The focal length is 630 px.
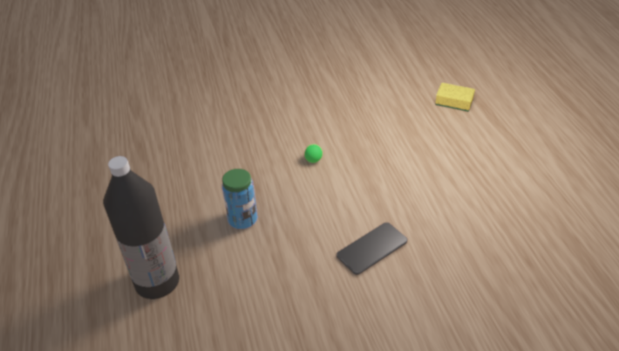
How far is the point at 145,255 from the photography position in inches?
43.58

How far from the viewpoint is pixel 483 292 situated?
118.0cm

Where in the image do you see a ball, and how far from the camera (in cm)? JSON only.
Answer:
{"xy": [313, 153], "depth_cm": 142.9}

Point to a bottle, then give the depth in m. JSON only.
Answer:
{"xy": [140, 231], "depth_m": 1.067}

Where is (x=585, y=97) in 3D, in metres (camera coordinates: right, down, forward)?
(0.707, -0.200, 1.607)

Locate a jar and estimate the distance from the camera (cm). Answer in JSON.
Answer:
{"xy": [239, 198], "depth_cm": 124.8}

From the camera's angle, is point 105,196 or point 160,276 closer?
point 105,196

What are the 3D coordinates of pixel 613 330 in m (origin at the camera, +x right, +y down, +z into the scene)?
(0.541, 0.276, 1.112)

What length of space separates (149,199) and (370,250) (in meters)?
0.453

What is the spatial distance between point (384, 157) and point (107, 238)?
64.0 cm

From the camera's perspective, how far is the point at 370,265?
4.030 feet

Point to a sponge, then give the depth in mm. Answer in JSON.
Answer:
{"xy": [454, 97], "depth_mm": 1568}

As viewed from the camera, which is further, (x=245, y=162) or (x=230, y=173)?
(x=245, y=162)

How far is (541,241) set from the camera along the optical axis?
1.266 metres

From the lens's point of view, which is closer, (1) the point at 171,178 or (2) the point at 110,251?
(2) the point at 110,251

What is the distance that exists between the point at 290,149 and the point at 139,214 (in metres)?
0.528

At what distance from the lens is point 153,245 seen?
1.104 m

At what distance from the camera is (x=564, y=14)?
1909 mm

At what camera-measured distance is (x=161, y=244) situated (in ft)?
3.676

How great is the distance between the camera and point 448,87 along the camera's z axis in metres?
1.598

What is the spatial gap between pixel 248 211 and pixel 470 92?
667 mm
